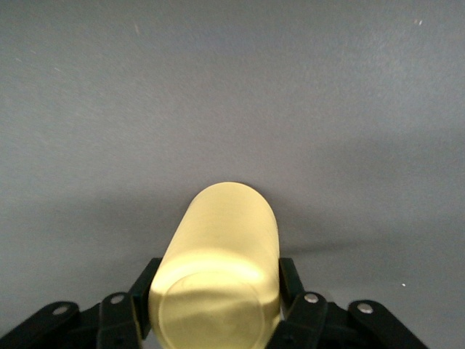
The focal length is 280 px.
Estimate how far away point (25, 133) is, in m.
0.198
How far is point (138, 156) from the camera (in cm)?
19.5
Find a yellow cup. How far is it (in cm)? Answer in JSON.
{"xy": [213, 296], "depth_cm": 11.4}
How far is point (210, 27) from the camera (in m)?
0.180
